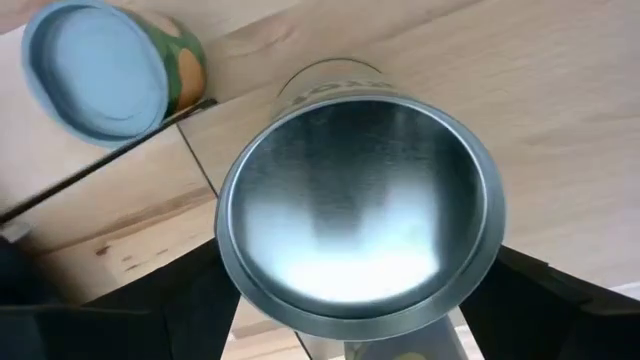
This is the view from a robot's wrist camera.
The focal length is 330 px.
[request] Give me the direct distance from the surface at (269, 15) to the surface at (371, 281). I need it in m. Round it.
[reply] 0.17 meters.
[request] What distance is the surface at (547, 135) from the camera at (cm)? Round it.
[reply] 19 centimeters.
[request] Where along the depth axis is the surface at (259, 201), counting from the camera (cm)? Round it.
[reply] 8 centimeters.
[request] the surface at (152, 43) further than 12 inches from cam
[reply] No.
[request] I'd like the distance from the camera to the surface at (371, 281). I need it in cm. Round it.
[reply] 9 centimeters.
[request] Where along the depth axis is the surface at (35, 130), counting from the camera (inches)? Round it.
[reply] 9 inches.
